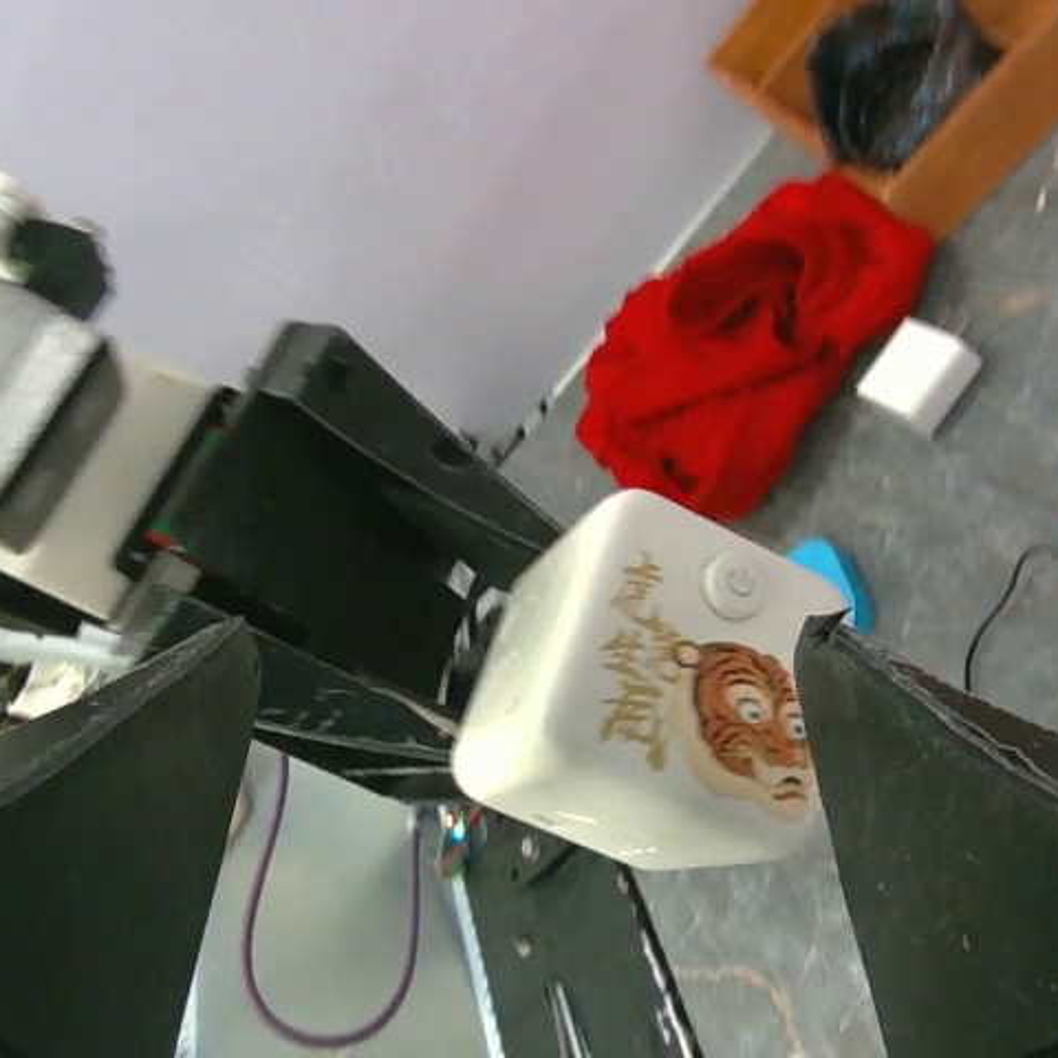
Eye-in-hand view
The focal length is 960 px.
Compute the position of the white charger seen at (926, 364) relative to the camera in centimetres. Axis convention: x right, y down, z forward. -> (18.5, -7.9, 45.0)
